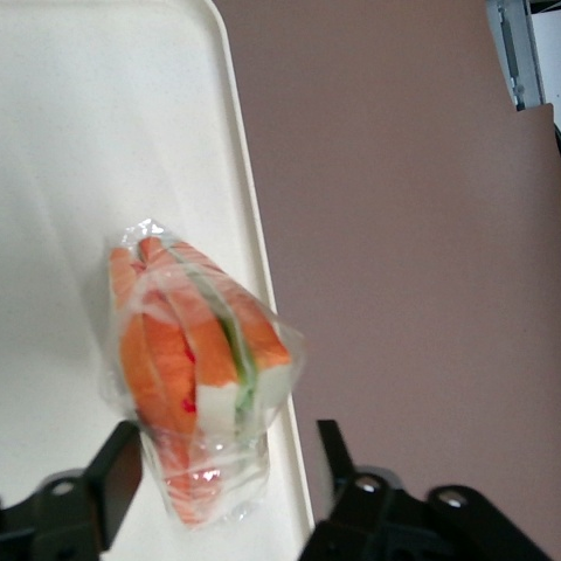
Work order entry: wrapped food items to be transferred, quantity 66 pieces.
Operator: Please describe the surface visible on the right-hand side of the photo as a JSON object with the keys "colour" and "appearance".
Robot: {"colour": "brown", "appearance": "plain and smooth"}
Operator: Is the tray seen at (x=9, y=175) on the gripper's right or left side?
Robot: left
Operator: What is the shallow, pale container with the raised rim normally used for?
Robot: Holding or carrying items
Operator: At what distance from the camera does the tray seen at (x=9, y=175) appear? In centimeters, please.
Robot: Roughly 21.0 cm from the viewpoint.
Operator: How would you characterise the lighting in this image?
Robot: Soft and fairly even
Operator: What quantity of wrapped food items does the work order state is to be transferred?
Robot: The work order states a quantity of 66 pieces.
